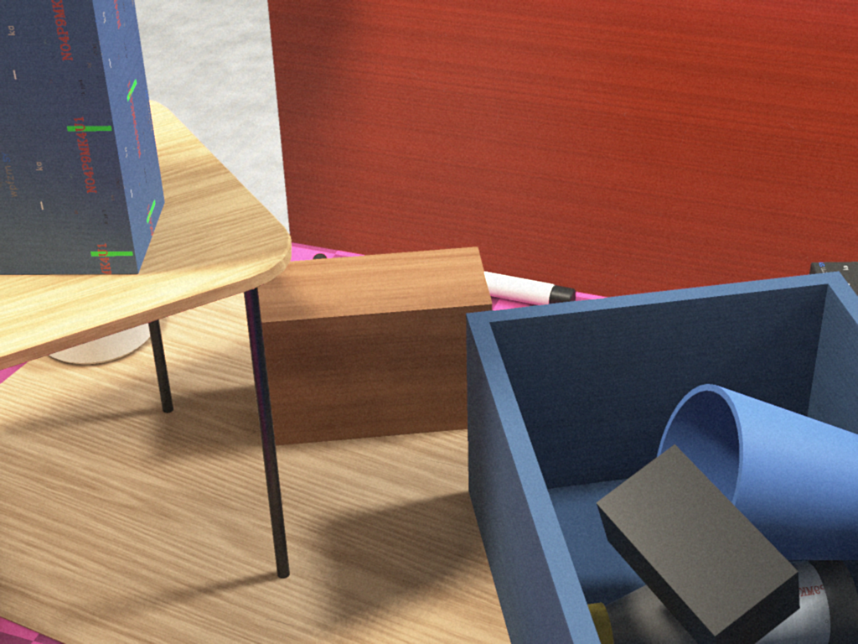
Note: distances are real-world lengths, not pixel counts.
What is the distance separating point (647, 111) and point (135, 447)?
21.62 inches

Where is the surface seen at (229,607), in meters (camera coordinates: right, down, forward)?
(-0.102, 0.146, 0.729)

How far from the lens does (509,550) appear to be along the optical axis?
2.219ft

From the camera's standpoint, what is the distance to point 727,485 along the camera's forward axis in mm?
701

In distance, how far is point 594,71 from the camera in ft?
3.853

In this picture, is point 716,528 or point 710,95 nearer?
point 716,528

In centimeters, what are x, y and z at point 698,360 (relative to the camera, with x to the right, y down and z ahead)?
(14.3, 2.0, 75.8)

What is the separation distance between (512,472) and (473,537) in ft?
0.442

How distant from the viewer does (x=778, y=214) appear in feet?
3.895

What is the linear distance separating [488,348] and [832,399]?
0.633 ft

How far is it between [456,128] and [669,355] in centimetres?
54.1

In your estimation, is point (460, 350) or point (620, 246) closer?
point (460, 350)

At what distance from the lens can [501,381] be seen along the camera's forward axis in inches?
26.81

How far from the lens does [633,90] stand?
1172mm

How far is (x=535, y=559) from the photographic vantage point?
60.6cm

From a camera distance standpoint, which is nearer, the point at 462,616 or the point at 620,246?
the point at 462,616

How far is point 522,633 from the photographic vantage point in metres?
0.664
